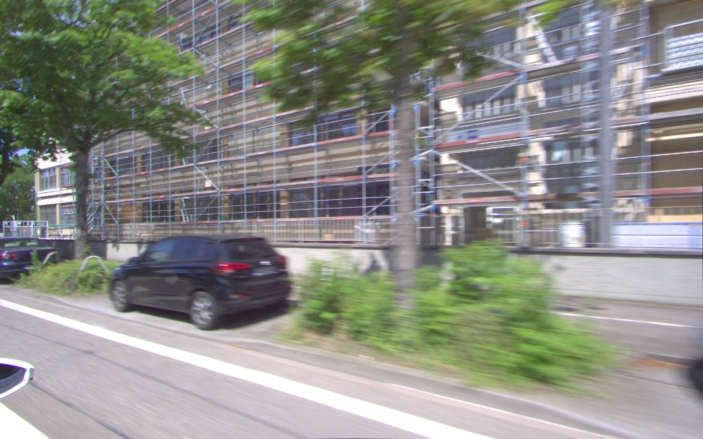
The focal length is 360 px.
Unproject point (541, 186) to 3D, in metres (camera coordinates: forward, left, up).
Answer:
(12.51, -6.59, 1.32)

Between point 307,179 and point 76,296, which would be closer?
point 76,296

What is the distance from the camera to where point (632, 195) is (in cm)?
1017

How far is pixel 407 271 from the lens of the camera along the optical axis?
4.74 m

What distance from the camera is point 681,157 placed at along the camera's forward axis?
35.4ft

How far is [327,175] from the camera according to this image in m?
20.7

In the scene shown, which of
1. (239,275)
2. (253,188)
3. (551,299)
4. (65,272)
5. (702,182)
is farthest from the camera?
(253,188)

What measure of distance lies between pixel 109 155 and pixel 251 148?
657 inches

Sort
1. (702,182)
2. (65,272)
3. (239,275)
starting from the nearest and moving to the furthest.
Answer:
1. (239,275)
2. (65,272)
3. (702,182)

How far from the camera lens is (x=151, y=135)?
1186cm

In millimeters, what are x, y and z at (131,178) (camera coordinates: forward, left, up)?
(32162, 19729, 4076)

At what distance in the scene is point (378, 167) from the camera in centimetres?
1953

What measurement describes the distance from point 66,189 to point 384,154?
131 ft

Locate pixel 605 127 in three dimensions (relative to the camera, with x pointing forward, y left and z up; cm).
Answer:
(743, -525, 196)

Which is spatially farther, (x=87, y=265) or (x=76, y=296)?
(x=87, y=265)

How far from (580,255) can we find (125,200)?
1336 inches

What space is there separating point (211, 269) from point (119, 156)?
32085 millimetres

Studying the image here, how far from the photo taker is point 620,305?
6.50 meters

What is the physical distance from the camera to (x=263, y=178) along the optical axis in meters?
24.2

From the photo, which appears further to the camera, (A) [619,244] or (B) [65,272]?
(B) [65,272]

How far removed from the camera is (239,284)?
18.7 feet

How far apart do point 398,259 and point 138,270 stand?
5.04 m

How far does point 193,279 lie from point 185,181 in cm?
2579
